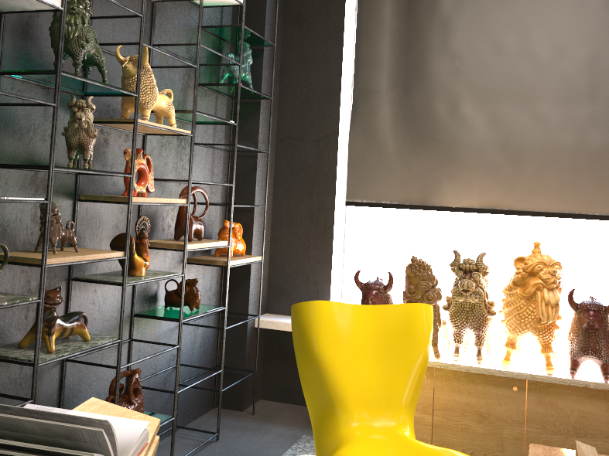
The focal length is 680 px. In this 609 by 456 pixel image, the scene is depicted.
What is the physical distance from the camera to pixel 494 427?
3560 millimetres

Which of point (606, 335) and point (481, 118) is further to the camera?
point (481, 118)

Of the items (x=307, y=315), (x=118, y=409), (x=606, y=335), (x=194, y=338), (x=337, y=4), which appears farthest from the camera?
(x=337, y=4)

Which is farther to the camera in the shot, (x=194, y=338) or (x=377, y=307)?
(x=194, y=338)

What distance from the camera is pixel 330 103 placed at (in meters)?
4.43

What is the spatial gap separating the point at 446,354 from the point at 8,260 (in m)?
2.35

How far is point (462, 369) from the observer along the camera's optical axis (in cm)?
357

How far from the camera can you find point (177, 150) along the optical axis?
12.1 feet

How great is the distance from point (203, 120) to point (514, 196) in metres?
1.88

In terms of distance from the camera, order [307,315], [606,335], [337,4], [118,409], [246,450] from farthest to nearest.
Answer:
[337,4], [246,450], [606,335], [307,315], [118,409]

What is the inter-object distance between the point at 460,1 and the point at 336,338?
2342 millimetres

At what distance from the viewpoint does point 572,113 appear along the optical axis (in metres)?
3.96

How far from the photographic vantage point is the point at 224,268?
4.35 m

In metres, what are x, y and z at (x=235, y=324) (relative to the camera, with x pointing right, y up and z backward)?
(-0.39, -0.54, -3.93)

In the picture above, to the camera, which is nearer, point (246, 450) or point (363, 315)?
point (363, 315)

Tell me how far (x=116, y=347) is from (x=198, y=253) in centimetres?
87

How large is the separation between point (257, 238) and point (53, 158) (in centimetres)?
212

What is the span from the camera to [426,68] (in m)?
4.20

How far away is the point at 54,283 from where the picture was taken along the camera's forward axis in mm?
2840

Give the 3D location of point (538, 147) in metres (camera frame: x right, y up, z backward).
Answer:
(1.39, 0.48, -4.02)

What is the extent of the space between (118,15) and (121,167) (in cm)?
71

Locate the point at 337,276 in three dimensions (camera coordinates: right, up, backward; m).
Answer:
(0.22, -0.32, -4.60)

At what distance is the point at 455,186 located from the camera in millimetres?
4169
